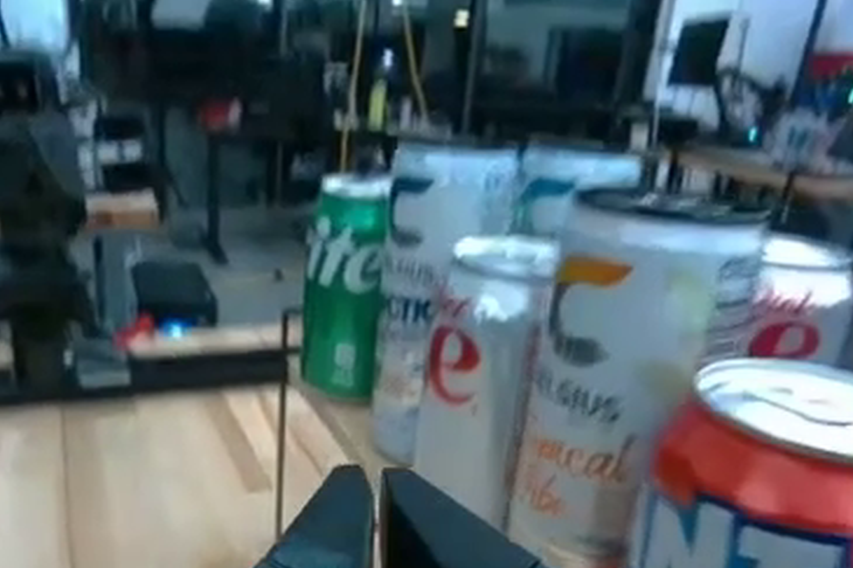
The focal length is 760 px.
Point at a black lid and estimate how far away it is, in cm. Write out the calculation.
Location: (646, 204)
Opposite edges: (578, 194), (765, 219)
Apparent size = sqrt((765 - 578)**2 + (219 - 194)**2) = 189 px
Real size ~ 5.0 cm
Depth = focal length * real size / apparent size = 760 * 5.0 / 189 = 20.1 cm
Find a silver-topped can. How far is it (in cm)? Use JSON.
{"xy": [454, 181], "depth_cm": 32.7}
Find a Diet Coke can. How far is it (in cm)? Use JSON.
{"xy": [496, 291], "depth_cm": 27.0}
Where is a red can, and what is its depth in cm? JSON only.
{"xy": [802, 513], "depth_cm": 15.3}
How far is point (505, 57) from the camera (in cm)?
427.8
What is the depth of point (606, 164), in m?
0.35
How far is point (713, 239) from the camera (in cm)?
19.6
